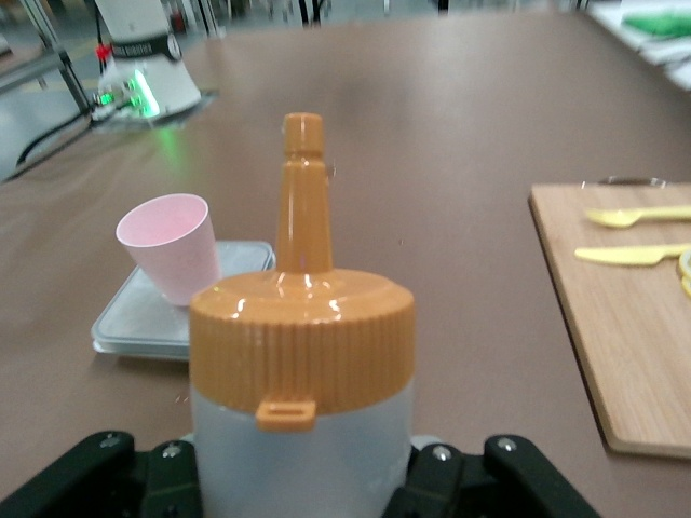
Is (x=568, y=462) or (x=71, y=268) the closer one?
(x=568, y=462)

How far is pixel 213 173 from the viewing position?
2.194 feet

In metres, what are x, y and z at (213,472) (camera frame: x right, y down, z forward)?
(-0.028, 0.044, 0.086)

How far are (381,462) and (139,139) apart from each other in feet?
2.834

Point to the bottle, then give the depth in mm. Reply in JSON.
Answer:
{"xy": [301, 356], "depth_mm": 79}

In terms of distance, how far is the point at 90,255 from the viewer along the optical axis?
532 millimetres

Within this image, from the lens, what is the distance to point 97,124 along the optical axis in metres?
0.860

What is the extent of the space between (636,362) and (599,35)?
1.024 m

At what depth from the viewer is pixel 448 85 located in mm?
859

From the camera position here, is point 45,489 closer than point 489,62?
Yes

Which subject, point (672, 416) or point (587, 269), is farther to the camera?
point (587, 269)

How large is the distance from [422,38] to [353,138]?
633 millimetres

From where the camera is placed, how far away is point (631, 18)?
1.073 metres

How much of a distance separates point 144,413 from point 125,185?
1.449ft

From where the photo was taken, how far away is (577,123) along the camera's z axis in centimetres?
67.9

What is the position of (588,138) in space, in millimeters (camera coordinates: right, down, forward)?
(370, -189, 638)

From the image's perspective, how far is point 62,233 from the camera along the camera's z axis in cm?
57.8

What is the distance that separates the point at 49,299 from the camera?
477mm
